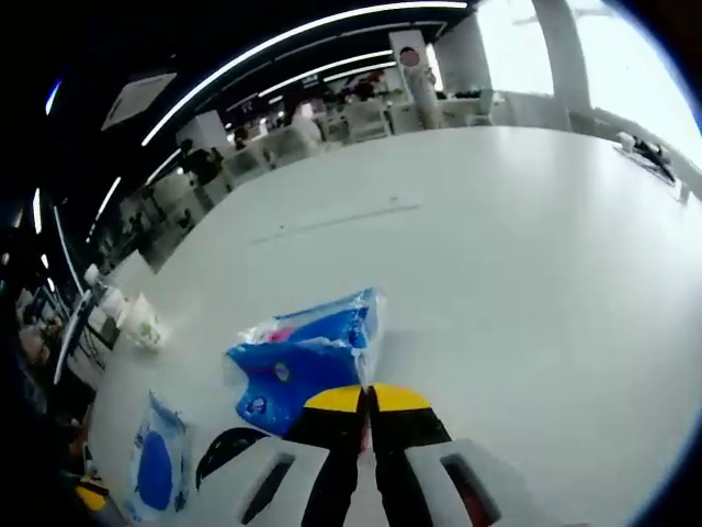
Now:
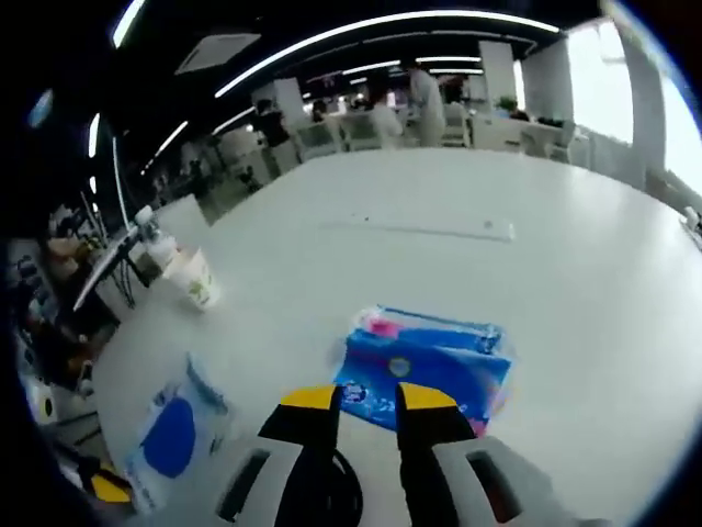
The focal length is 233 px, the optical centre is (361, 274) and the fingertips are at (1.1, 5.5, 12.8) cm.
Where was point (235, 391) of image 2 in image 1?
[191, 408]
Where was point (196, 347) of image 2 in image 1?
[157, 384]
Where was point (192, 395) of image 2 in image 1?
[160, 425]
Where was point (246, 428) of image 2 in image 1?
[205, 439]
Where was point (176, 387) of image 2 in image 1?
[147, 423]
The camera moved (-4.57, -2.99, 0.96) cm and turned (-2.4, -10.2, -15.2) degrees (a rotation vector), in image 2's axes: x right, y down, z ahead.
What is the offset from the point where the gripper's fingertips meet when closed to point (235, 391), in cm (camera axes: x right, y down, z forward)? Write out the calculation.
In image 1: (191, 408)
Lens distortion: too large to triangulate
Depth by eye ≈ 19.1 cm
Right of the camera ≈ -12.8 cm
Down from the camera ≈ 11.9 cm
From the fingertips = (right, down, depth) - fingertips = (-12.8, 11.9, 19.1) - (1.1, 5.5, 12.8) = (-13.9, 6.4, 6.3) cm
Between the fingers? no
